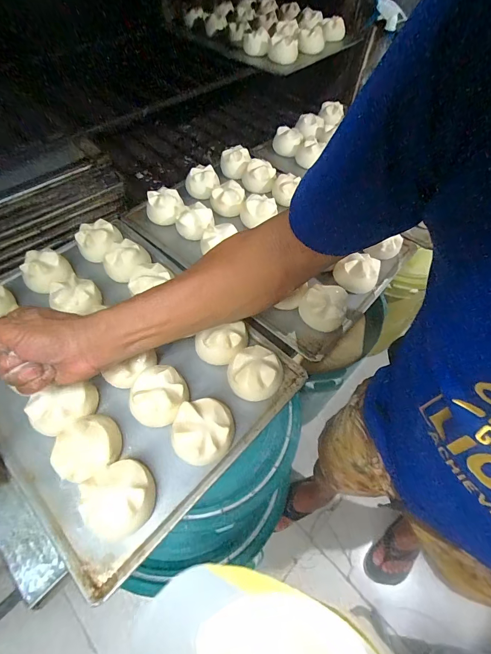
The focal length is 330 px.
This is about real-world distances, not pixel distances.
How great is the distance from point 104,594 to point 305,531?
89.1 cm

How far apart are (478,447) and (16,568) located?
1.438 feet

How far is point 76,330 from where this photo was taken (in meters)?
0.314

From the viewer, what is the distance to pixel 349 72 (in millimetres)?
863

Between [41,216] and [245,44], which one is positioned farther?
[245,44]

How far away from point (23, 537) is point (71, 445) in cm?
10.2

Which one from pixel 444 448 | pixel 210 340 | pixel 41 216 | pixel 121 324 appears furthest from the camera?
pixel 41 216

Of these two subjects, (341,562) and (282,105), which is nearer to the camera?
(282,105)

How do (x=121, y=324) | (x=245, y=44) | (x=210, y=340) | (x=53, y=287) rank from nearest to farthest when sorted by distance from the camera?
1. (x=121, y=324)
2. (x=210, y=340)
3. (x=53, y=287)
4. (x=245, y=44)

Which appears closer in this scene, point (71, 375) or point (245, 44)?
point (71, 375)

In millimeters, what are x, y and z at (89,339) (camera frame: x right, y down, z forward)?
(-150, 11, 319)

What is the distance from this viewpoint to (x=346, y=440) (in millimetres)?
549

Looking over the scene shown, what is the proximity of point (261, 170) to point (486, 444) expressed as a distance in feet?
1.893

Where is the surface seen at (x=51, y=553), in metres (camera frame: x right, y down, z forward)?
(-0.198, 0.230, 0.348)

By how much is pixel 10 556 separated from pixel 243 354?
1.044ft

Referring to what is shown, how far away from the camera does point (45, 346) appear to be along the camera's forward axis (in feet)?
1.002

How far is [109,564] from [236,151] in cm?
68.9

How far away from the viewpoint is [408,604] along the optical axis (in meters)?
0.971

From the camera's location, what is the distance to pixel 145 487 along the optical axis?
0.341 meters

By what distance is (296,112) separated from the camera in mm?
919

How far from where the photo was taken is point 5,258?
538 mm

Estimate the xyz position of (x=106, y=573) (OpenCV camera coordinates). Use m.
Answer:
(-0.136, 0.241, 0.336)

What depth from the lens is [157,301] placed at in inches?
13.12
